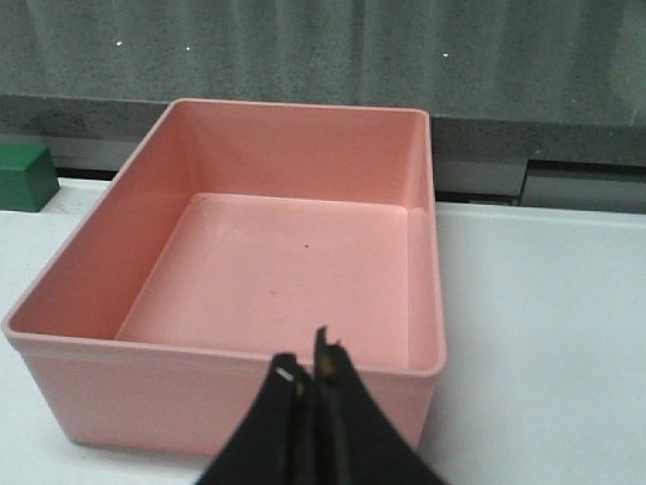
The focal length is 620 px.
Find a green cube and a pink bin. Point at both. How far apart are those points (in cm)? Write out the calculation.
Green cube: at (20, 181), depth ≈ 58.9 cm
Pink bin: at (257, 224), depth ≈ 58.1 cm
Offset across the image ≈ 22.9 cm
Depth offset = 58.9 - 58.1 = 0.8 cm
Straight-line distance = √(offset across the image² + depth offset²) = √(22.9² + 0.8²) = 22.9 cm
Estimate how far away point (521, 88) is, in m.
0.615
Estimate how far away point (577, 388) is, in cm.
42.5
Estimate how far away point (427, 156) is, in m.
0.484
